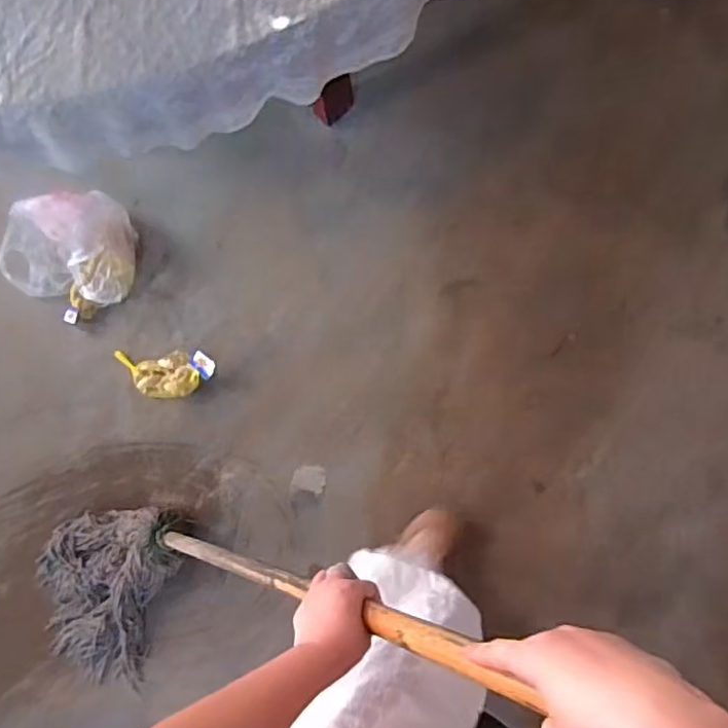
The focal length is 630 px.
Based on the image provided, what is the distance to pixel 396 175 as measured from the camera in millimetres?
1516

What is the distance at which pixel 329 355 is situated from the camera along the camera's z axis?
135.8cm

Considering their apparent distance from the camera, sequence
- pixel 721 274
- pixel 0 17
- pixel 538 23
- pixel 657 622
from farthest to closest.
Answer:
pixel 538 23 > pixel 721 274 > pixel 657 622 > pixel 0 17

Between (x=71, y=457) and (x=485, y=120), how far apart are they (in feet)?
3.986

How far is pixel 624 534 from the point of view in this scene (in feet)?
4.234

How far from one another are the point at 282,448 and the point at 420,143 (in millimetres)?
768

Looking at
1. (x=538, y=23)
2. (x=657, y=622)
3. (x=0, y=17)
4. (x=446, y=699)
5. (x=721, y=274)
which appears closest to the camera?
(x=446, y=699)

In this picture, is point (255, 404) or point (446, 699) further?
point (255, 404)

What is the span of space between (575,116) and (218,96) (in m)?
1.012

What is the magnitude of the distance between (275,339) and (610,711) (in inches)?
44.44

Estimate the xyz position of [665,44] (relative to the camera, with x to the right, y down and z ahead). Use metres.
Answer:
(0.606, -0.644, 1.467)

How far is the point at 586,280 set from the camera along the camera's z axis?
1.387 m

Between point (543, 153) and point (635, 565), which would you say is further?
point (543, 153)

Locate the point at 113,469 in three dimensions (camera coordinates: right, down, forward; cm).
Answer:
(-57.4, 24.2, 137.2)

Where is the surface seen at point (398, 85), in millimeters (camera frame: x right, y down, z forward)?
(68, -628, 1546)

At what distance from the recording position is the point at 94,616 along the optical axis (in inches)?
49.51

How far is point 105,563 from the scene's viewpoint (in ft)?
4.121

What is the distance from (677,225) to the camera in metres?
1.399

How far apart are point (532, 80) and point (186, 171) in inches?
31.27

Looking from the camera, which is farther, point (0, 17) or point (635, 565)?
point (635, 565)

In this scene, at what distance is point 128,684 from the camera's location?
124.9 centimetres

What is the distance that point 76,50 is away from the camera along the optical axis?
0.706 metres

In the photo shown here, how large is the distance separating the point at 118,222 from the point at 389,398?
70.8 centimetres
